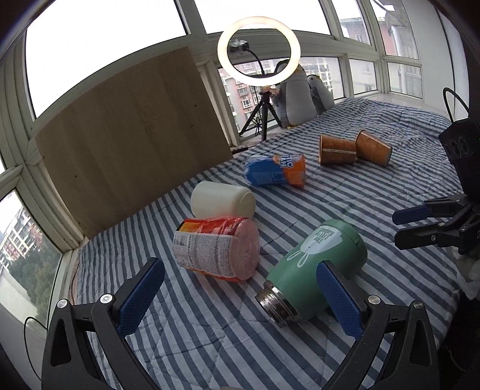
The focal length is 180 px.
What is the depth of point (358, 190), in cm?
30.4
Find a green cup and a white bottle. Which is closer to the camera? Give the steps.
Green cup: at (290, 297), depth ≈ 15.0 cm
White bottle: at (212, 199), depth ≈ 30.2 cm
Comparison: 15.0 < 30.2
Answer: green cup
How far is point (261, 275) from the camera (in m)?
0.24
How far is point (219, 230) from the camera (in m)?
0.21
